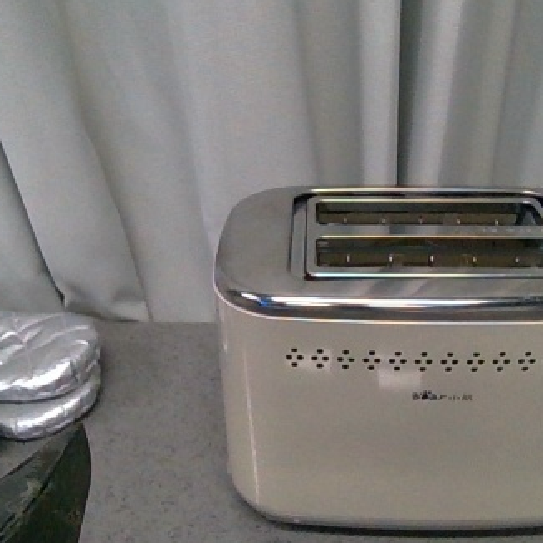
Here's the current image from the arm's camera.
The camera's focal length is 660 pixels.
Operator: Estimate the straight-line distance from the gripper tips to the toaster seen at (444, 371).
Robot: Approximately 253 millimetres.
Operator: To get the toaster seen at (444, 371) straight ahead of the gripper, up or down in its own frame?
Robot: Down.
